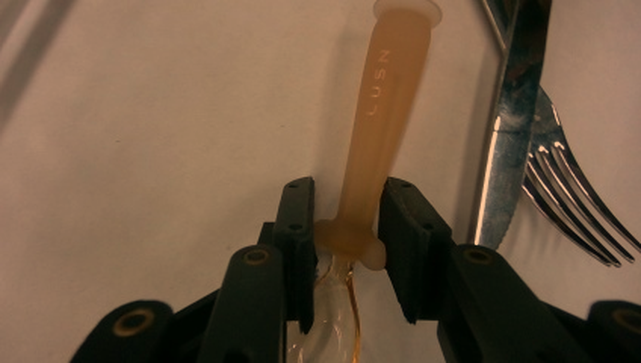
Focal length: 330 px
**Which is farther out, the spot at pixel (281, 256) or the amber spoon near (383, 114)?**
The amber spoon near (383, 114).

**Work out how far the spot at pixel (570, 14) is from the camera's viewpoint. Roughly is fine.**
12 centimeters.

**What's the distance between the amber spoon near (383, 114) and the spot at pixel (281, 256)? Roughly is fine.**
5 centimeters.

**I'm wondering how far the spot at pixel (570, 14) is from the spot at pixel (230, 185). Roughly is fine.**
14 centimeters.

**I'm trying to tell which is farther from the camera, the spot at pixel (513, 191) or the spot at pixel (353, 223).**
The spot at pixel (513, 191).

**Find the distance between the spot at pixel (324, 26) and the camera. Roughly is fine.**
12 centimeters.

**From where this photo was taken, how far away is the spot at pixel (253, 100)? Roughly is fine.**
11 centimeters.

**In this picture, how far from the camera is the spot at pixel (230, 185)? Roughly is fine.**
11 centimeters.

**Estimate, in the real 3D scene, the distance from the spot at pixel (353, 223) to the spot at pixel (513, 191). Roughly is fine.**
6 centimeters.

